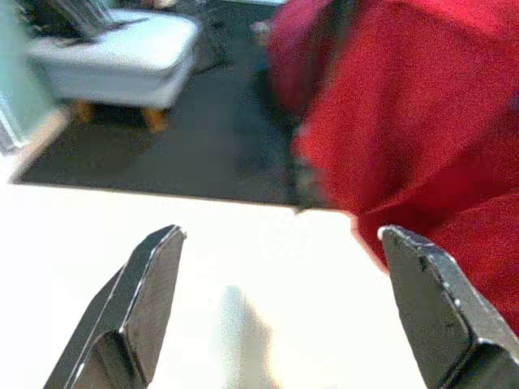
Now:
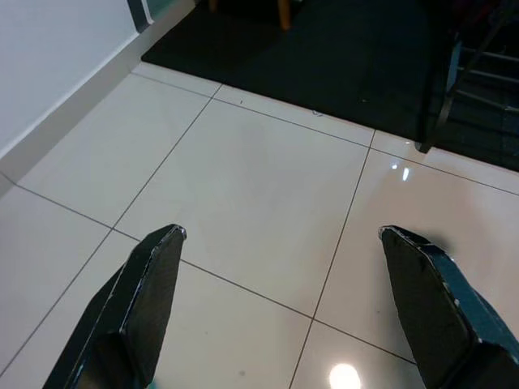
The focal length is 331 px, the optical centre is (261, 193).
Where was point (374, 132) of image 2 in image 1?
[257, 206]
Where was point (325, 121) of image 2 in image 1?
[213, 206]
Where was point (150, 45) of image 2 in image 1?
[22, 167]
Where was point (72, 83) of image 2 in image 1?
out of view
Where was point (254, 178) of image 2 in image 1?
hidden
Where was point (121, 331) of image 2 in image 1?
on the gripper
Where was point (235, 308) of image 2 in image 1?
out of view
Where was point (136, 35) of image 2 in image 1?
[1, 161]
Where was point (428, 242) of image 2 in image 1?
on the gripper
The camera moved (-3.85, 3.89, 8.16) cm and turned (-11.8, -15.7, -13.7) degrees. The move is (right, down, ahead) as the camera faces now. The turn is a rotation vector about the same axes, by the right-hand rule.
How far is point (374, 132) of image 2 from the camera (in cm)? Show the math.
Same point in image 1: (257, 206)
Lens distortion: small
With the camera's turn undone = (257, 206) rotated by (11.8, 15.7, 13.7) degrees = (355, 147)
Shift in x = 355 − 374 = -19 px
Pixels from centre = 355 − 261 = 94 px
Depth = (focal length × move right − pixels from centre × move ahead) ÷ shift = (331 × (-3.85) − 94 × 8.16) ÷ (-19) = (-1274.35 − 767.04) ÷ (-19) = -2041.39 ÷ (-19) = 107.4 cm
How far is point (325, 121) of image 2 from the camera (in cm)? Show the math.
Same point in image 1: (213, 206)
Lens distortion: small
With the camera's turn undone = (213, 206) rotated by (11.8, 15.7, 13.7) degrees = (310, 137)
Shift in y = 137 − 121 = 16 px
Pixels from centre = 137 − 193 = -56 px
Depth = (focal length × move down − pixels from centre × move ahead) ÷ shift = (331 × 3.89 − (-56) × 8.16) ÷ 16 = (1287.59 − (-456.96)) ÷ 16 = 1744.55 ÷ 16 = 109.0 cm
